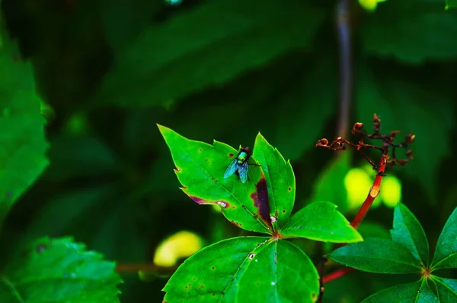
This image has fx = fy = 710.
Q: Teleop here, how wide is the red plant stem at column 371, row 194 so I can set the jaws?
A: roughly 2 mm
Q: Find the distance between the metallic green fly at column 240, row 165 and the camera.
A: roughly 185 mm
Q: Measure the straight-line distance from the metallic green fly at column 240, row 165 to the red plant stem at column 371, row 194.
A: roughly 34 mm
